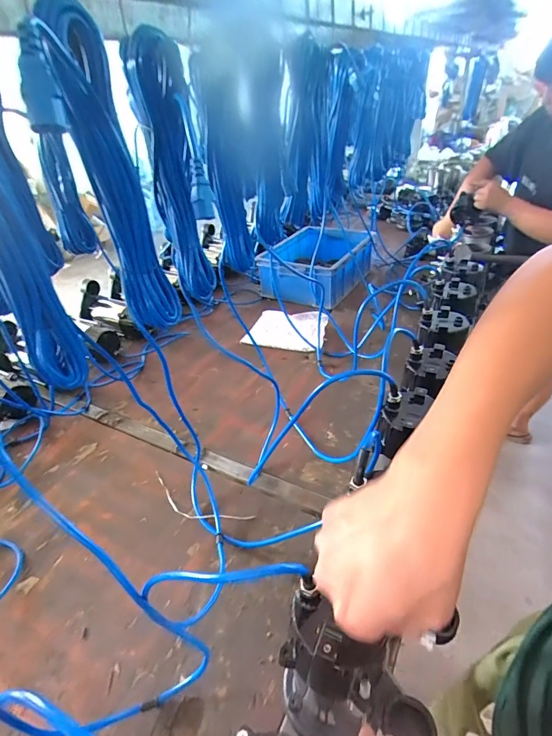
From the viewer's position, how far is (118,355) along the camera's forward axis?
1.14 metres

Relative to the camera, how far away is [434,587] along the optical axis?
0.22 m

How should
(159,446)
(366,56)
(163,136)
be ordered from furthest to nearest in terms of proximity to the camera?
(366,56) → (159,446) → (163,136)

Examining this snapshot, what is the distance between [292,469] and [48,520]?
0.47 m

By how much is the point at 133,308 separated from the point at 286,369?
590mm

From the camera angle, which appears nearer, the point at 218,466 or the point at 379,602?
the point at 379,602

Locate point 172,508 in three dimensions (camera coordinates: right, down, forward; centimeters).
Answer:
(-19.3, 26.2, 73.3)

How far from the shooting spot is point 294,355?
44.42 inches

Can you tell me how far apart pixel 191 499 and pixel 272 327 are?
0.62m

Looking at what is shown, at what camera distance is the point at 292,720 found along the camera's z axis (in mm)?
453

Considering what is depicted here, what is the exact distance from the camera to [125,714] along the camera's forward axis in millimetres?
474

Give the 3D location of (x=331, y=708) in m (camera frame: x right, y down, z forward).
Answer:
(0.063, 0.386, 0.446)

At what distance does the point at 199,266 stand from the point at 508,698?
646 mm

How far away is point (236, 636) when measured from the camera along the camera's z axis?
55.5cm

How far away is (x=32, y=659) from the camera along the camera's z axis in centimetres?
54.2

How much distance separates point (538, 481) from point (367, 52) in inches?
65.59

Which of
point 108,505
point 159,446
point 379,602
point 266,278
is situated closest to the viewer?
point 379,602

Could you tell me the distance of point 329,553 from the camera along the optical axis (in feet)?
0.83

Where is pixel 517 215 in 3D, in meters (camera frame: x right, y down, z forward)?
(0.786, -0.497, 1.285)

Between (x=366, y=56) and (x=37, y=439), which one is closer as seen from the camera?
(x=37, y=439)

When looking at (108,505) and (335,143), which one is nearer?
(108,505)

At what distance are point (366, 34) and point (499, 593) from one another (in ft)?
5.75

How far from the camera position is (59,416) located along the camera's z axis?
90.7 centimetres
